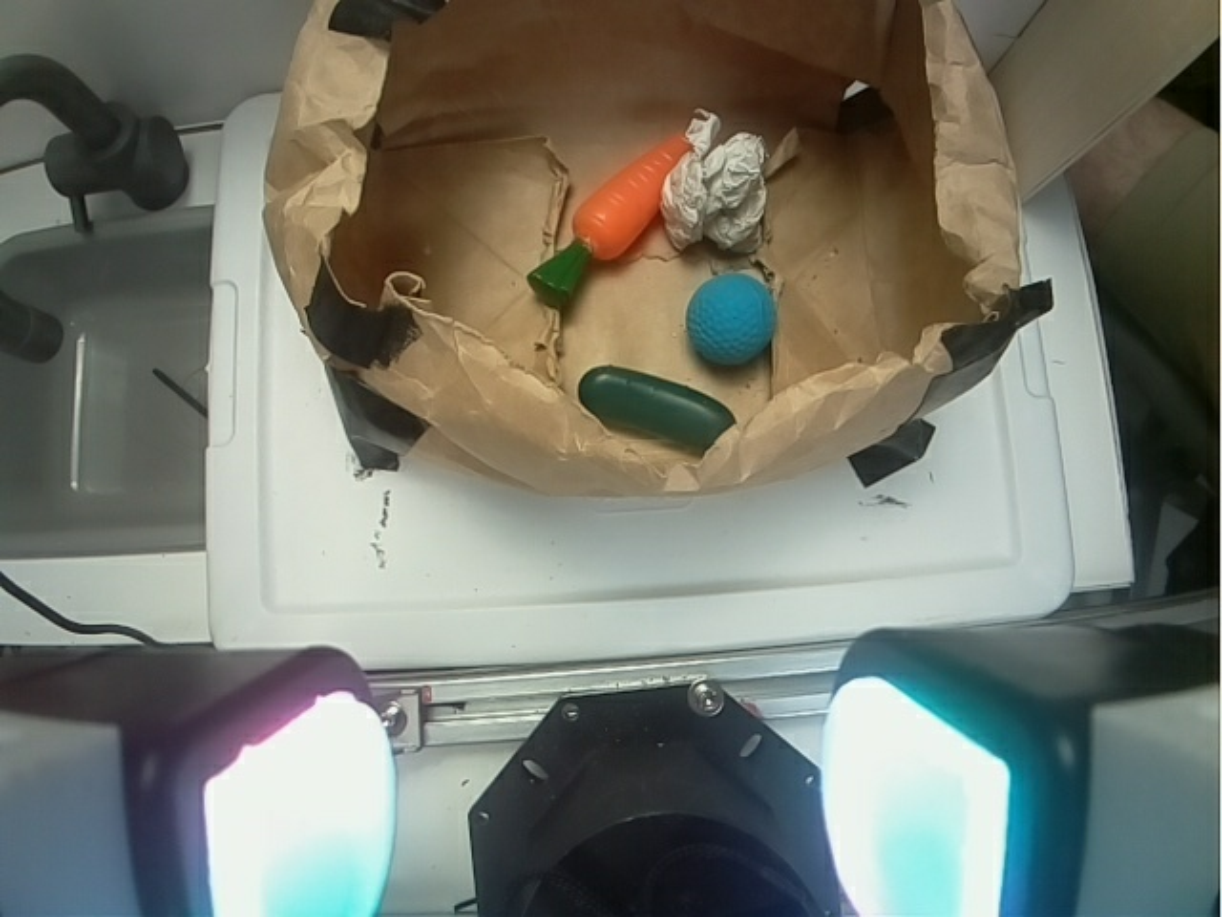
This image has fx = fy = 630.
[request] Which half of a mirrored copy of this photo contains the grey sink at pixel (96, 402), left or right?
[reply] right
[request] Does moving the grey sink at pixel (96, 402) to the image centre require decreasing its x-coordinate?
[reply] no
